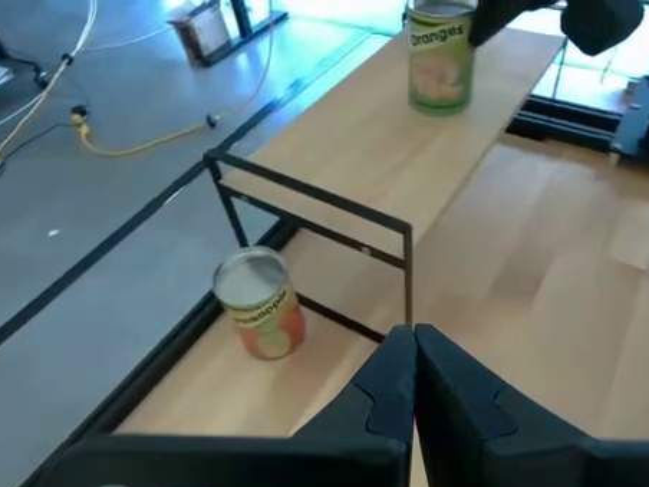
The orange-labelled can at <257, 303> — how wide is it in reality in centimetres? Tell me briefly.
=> Somewhere near 6.0 cm.
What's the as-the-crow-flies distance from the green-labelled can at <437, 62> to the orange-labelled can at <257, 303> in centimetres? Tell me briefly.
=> It comes to 27.8 cm.
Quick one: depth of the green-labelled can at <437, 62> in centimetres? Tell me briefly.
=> Depth: 43.6 cm.
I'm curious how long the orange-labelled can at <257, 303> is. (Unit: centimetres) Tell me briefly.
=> 11.5 cm, roughly.
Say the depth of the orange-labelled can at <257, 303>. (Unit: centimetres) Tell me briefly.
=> About 40.2 cm.
